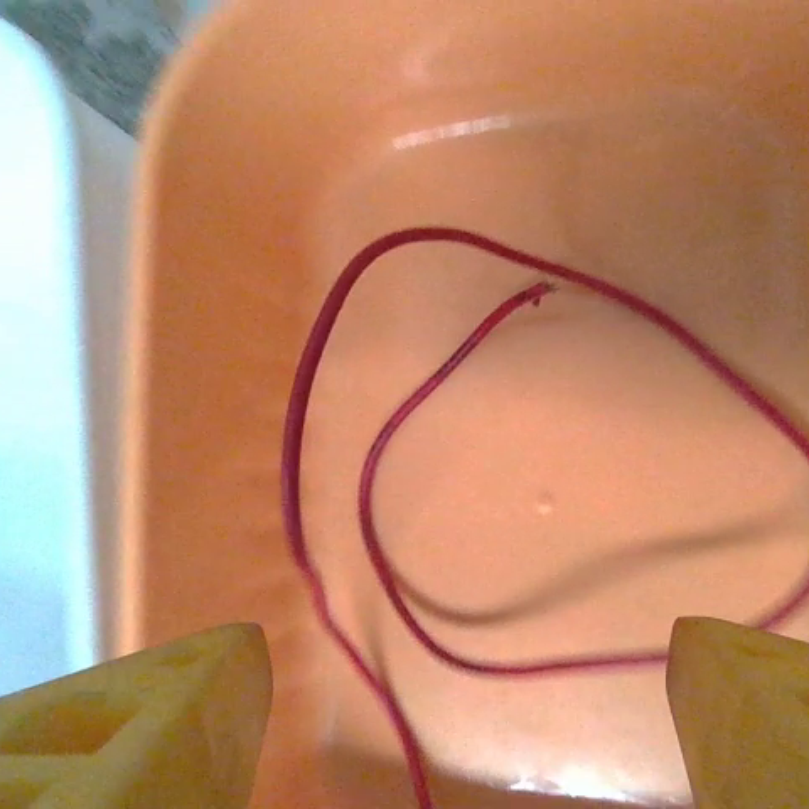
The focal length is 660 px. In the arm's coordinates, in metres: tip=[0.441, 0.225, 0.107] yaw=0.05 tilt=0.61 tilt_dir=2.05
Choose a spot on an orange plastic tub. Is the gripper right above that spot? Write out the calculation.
Orange plastic tub: at (766, 167)
Where the gripper would land: (556, 568)
Error right in the image ≈ 0.057 m
Error up in the image ≈ 0.100 m
Image right, in the arm's axes = (cos(yaw), sin(yaw)) = (cos(0.05), sin(0.05)) = (0.999, 0.050)
Image up, in the arm's axes = (-sin(yaw), cos(yaw)) = (-0.050, 0.999)
Move = error right · image right + error up · image up = 0.057 · (0.999, 0.050) + 0.100 · (-0.050, 0.999) = (0.052, 0.103) m
New position = tip + move = (0.441, 0.225) + (0.052, 0.103) = (0.493, 0.328) m
Length of the move = √(0.052² + 0.103²) = 0.115 m
Lined up (within 0.02 m)? 0.115 ≥ 0.02, so no
